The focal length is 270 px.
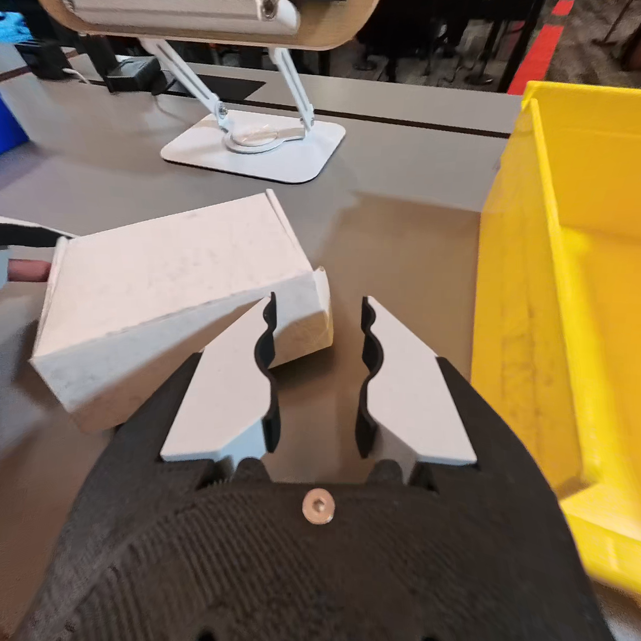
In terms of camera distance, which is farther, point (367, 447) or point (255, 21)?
point (255, 21)

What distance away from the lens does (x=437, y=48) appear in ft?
8.787

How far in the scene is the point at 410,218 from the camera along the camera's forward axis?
0.280 metres

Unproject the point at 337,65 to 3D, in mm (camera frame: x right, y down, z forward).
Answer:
(163, -2512, 2650)

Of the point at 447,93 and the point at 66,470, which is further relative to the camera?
the point at 447,93

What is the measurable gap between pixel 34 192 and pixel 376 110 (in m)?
0.484

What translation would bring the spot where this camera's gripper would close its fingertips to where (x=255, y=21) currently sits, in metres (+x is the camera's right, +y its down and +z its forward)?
(-0.049, -0.211, 0.051)

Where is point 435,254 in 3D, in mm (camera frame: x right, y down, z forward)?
(107, -62, 251)

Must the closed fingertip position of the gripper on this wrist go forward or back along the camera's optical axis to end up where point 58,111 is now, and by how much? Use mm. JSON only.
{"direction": "forward", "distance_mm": 305}

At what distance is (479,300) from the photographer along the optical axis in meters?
0.207

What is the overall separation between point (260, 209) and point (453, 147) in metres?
0.314

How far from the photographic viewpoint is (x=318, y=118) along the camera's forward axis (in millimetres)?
422

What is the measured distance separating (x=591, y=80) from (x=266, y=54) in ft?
9.419

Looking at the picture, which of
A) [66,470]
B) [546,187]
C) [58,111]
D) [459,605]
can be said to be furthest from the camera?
[58,111]

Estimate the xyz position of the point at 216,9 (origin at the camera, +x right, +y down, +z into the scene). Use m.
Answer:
(-0.079, -0.236, 0.204)

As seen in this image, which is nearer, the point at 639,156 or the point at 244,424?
the point at 244,424

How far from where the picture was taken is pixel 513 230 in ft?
0.536

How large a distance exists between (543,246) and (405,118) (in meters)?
0.412

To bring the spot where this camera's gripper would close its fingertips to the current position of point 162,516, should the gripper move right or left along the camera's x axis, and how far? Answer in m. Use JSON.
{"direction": "left", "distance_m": 0.029}

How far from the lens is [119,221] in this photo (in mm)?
289

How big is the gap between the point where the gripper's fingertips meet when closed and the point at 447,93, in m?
0.538

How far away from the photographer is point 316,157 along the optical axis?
348mm

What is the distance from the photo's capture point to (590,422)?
70mm

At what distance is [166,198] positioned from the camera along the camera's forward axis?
1.018ft

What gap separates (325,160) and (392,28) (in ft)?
6.587

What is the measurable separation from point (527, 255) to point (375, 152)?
30.2cm

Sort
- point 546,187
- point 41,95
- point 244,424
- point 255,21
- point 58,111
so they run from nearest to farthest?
point 244,424 < point 546,187 < point 255,21 < point 58,111 < point 41,95
